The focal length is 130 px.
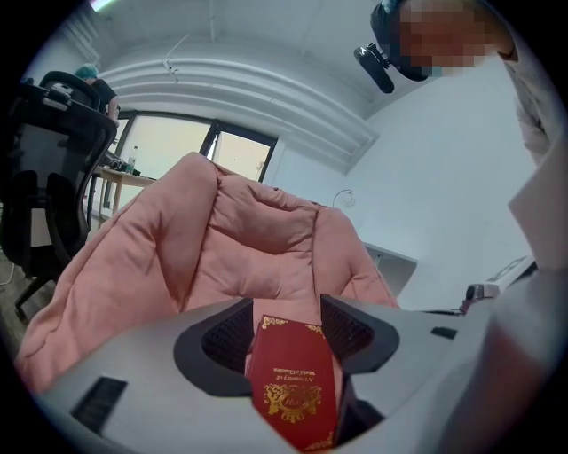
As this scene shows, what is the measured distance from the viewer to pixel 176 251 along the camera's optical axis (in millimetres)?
216

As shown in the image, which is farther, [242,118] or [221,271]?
[242,118]

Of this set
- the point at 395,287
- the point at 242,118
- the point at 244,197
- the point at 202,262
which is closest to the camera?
the point at 202,262

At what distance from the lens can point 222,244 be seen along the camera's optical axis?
325 mm

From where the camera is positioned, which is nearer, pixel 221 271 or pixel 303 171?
pixel 221 271

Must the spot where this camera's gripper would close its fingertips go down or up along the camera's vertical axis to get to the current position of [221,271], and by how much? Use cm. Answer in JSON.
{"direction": "down", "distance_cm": 5.2}

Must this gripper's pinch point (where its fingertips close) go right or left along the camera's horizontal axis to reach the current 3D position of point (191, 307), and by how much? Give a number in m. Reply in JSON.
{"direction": "left", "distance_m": 0.208}

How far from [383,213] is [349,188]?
67.4 cm

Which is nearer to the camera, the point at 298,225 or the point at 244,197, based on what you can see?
the point at 244,197

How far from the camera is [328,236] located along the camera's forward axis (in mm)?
455

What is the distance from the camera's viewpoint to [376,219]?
1.07 metres

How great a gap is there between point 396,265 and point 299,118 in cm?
182.0

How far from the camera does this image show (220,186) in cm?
36.6

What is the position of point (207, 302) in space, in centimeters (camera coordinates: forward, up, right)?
(24.5, -16.4, -17.2)

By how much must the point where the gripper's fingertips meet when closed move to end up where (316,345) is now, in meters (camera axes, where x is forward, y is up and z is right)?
(0.123, -0.205, 0.059)

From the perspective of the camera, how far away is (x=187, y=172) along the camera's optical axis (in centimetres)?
27.0

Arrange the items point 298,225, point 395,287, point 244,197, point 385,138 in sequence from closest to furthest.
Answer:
1. point 244,197
2. point 298,225
3. point 395,287
4. point 385,138

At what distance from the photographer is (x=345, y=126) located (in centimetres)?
124.9

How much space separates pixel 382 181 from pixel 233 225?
1.36 metres

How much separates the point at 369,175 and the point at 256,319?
1602 mm

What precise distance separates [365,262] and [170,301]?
483 mm

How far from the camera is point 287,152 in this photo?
1.49 metres

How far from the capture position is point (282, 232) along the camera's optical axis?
1.343 ft

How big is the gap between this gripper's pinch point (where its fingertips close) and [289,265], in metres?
0.29

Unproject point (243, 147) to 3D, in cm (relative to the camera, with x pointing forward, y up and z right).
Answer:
(163.1, 111.1, -58.0)

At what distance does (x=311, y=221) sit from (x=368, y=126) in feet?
4.93

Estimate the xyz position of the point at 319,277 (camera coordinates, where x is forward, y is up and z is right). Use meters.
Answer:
(0.396, -0.153, 0.106)
